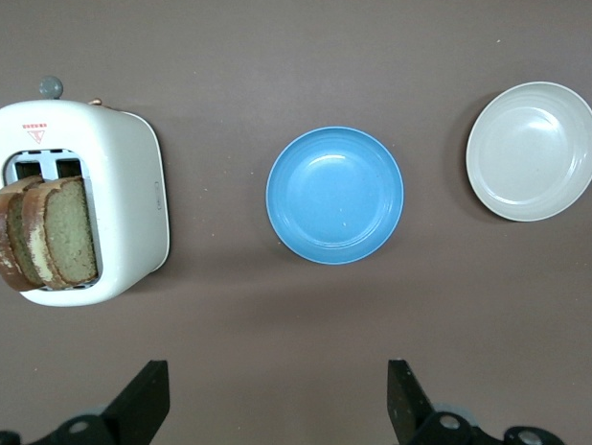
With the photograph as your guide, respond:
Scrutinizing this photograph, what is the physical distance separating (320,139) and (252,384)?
1.329 ft

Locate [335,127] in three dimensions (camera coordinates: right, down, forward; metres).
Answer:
(0.055, -0.132, 0.517)

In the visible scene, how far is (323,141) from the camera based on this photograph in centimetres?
53.1

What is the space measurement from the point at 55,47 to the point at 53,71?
3.2 centimetres

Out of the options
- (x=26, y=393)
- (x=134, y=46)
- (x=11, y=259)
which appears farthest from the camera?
(x=26, y=393)

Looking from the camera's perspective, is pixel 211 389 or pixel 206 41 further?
pixel 211 389

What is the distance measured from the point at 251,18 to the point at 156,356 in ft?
1.737

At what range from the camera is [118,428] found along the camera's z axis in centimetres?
11.3

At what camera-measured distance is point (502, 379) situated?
611mm

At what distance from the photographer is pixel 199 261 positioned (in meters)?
0.571

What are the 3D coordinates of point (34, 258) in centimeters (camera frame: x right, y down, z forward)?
(-23.8, 3.3, 33.8)

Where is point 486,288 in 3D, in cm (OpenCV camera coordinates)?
(30.5, 10.5, 58.4)

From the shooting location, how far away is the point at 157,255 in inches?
20.09

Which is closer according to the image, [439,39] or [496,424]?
[439,39]

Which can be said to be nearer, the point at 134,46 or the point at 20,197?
the point at 20,197

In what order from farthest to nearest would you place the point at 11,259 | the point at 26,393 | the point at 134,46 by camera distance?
the point at 26,393
the point at 134,46
the point at 11,259

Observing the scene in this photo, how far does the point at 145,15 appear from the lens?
51.4 cm

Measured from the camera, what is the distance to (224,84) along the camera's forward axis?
0.530 meters

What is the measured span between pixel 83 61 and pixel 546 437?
62.7 centimetres

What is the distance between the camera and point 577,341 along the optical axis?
602mm

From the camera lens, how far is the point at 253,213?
56.0cm

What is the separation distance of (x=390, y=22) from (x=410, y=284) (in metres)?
0.387

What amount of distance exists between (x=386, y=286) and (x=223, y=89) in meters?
0.383
